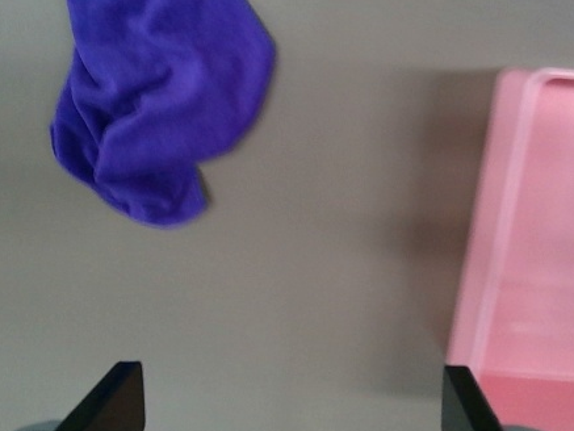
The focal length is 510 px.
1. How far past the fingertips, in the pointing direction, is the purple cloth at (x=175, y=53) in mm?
Roughly 271 millimeters.
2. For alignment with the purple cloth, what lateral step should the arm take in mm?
Around 115 millimeters to the left.
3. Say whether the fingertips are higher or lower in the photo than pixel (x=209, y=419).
The fingertips are higher in the photo.
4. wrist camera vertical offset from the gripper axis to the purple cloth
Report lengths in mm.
About 142 millimeters up.
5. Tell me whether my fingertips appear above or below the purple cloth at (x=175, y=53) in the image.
The fingertips appear below the purple cloth at (x=175, y=53) in the image.
